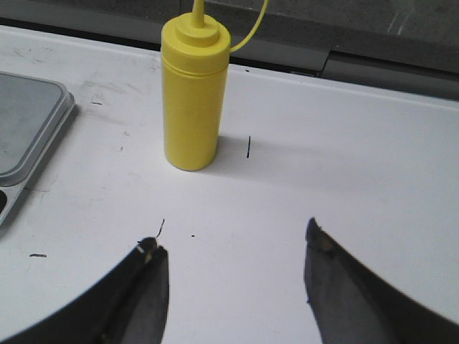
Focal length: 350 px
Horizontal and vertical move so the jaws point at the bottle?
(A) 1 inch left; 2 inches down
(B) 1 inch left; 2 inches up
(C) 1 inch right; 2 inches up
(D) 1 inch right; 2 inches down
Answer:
B
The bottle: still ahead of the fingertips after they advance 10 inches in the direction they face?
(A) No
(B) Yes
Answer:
A
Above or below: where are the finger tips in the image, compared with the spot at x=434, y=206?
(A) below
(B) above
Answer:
A
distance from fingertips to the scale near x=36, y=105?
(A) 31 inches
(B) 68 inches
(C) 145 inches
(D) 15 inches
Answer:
D
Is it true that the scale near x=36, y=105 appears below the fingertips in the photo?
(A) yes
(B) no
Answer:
B
